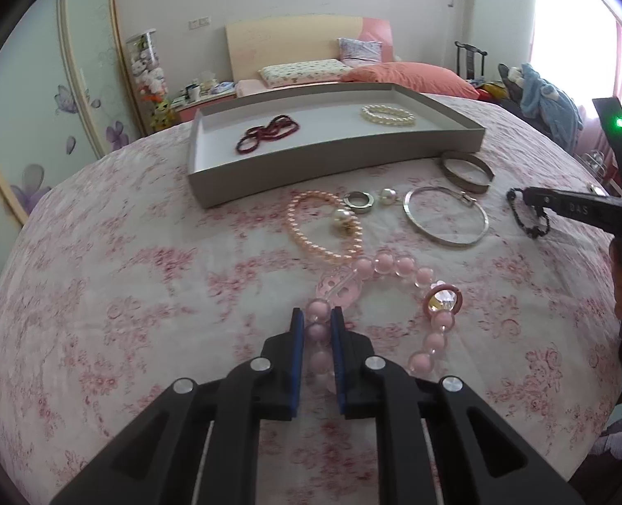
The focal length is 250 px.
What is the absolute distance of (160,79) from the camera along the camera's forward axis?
1.340 meters

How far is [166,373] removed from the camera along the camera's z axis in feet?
0.362

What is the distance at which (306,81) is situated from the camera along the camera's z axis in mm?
1492

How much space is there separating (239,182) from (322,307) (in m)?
0.119

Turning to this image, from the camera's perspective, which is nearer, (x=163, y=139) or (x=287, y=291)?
(x=287, y=291)

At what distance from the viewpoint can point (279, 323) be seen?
0.130 meters

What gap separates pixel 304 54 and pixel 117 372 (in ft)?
7.695

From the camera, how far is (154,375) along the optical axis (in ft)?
0.357

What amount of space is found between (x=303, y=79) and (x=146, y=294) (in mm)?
1830

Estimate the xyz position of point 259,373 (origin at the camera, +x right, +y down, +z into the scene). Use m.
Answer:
(-0.016, 0.037, 0.070)

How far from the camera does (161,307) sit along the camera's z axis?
13.7 centimetres

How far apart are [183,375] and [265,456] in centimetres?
6.0

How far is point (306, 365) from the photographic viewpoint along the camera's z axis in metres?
0.114

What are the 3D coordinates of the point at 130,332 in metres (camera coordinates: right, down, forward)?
(-0.115, 0.051, 0.125)

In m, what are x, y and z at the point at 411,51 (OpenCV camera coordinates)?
(1.050, -2.144, 1.881)

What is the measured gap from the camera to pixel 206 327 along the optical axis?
129 millimetres

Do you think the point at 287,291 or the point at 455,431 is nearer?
the point at 455,431

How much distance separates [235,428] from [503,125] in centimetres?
58.0

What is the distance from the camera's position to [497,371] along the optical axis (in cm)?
10.0

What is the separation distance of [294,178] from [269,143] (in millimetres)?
90

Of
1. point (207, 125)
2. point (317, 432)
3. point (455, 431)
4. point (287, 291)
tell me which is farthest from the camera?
point (207, 125)

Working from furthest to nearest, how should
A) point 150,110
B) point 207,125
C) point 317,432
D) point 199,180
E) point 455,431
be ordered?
point 150,110
point 207,125
point 199,180
point 317,432
point 455,431

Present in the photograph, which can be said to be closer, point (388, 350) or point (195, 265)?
point (388, 350)
